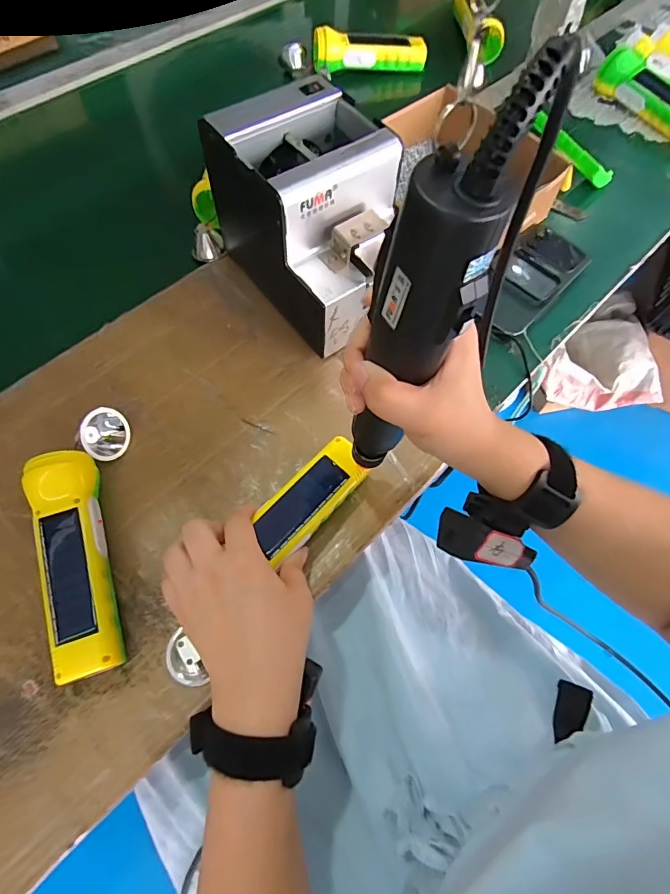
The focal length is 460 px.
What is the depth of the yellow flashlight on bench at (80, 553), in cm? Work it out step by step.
Opposite edges: (55, 451), (93, 675)
True span ≈ 17.2 cm
Span in pixels = sqrt((93 - 55)^2 + (675 - 451)^2) = 227 px
Depth = focal length * true span / span in pixels = 460 * 17.2 / 227 = 34.9 cm
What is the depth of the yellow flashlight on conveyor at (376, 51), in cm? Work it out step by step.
Opposite edges: (312, 47), (426, 60)
True span ≈ 16.9 cm
Span in pixels = sqrt((426 - 312)^2 + (60 - 47)^2) = 115 px
Depth = focal length * true span / span in pixels = 460 * 16.9 / 115 = 67.6 cm
